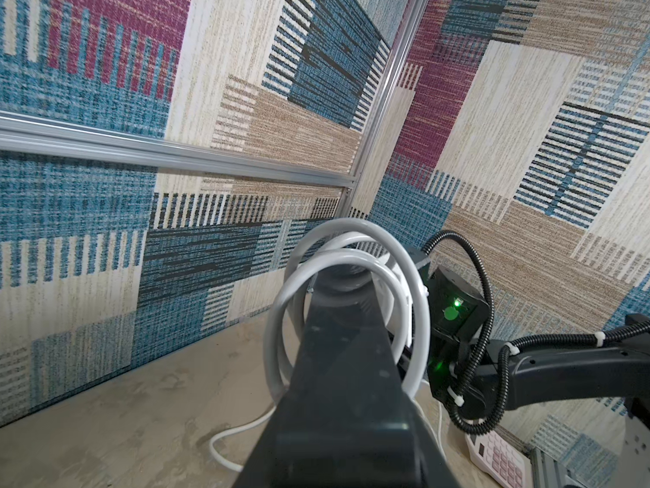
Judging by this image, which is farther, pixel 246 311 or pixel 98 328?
pixel 246 311

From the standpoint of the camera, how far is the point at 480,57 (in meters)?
0.66

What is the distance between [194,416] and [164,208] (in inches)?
12.75

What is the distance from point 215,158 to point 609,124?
0.77 metres

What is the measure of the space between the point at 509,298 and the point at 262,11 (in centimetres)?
75.8

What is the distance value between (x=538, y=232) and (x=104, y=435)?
88.0 cm

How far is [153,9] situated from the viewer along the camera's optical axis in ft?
1.10

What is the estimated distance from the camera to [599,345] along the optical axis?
33.5 cm

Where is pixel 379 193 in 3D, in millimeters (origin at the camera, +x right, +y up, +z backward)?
(163, 141, -846)

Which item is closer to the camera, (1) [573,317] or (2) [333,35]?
(2) [333,35]

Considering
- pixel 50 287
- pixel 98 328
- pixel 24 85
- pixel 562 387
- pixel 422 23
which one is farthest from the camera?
pixel 422 23

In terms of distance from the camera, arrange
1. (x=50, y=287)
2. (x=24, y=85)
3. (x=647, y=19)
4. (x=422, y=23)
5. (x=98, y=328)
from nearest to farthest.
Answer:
(x=24, y=85), (x=50, y=287), (x=98, y=328), (x=647, y=19), (x=422, y=23)

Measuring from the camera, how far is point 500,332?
0.71m

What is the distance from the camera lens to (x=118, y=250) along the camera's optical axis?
0.44 m

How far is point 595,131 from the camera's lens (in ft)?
1.84

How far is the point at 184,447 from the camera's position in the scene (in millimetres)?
459

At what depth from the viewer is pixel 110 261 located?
0.44m

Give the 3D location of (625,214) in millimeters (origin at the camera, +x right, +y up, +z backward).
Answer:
(625, 57, -555)

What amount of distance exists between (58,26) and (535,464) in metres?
1.10

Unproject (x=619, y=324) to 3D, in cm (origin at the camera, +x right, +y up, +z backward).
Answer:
(63.7, -16.3, -58.1)

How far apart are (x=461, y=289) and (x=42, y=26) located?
1.546 ft

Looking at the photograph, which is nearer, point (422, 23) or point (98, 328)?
point (98, 328)

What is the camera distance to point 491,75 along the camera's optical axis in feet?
2.14
